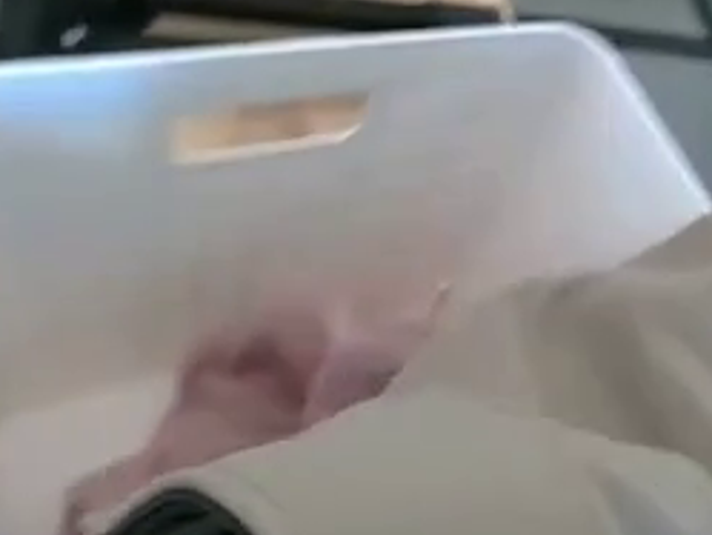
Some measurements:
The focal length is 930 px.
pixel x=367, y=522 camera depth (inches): 3.8
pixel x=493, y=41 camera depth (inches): 15.9
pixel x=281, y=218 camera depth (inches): 17.3
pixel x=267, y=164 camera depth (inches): 16.1
